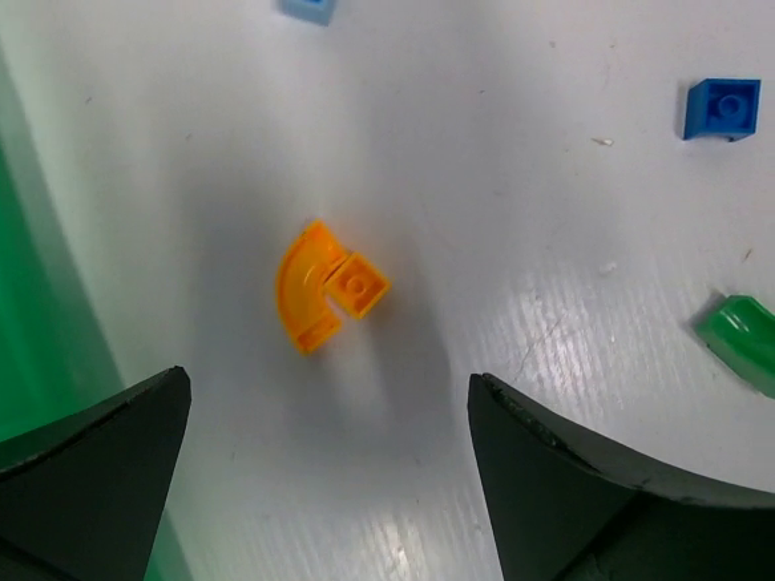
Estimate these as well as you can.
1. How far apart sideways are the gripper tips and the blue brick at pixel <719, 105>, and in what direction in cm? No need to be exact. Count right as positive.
12
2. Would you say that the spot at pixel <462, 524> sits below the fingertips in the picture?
yes
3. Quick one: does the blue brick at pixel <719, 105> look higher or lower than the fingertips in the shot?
higher
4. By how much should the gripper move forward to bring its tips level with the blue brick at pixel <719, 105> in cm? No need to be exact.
7
